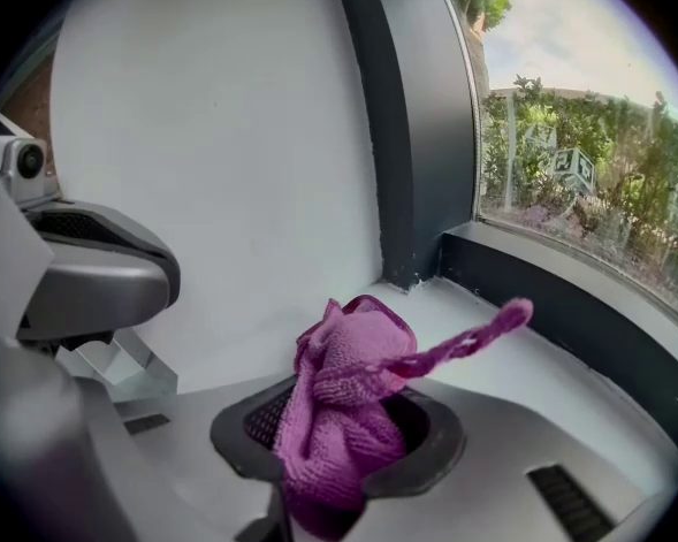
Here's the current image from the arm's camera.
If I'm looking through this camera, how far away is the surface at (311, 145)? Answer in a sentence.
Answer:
From the lens, the surface at (311, 145) is about 11.8 centimetres away.
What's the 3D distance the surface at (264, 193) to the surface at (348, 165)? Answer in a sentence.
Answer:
In the real scene, the surface at (264, 193) and the surface at (348, 165) are separated by 7.4 centimetres, point to point.
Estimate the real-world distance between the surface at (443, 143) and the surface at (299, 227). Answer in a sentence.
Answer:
distance from the surface at (443, 143) to the surface at (299, 227) is roughly 14.6 centimetres
